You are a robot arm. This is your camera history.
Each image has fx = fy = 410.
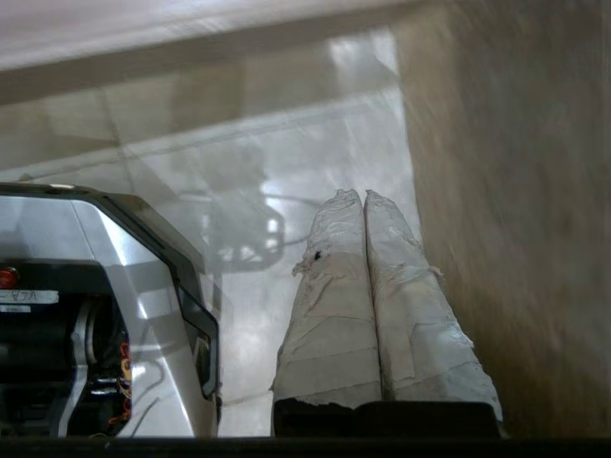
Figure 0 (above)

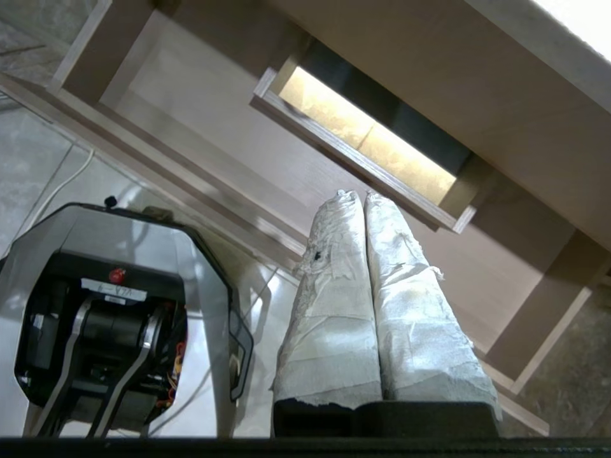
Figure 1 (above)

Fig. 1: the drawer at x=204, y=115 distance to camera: 79.6 centimeters
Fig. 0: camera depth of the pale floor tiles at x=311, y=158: 87.0 centimeters
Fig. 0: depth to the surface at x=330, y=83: 83.8 centimeters
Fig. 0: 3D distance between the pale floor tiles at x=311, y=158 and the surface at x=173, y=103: 29.0 centimeters
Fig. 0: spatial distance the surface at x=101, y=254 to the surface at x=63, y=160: 28.9 centimeters
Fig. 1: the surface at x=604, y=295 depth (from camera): 80.1 centimeters
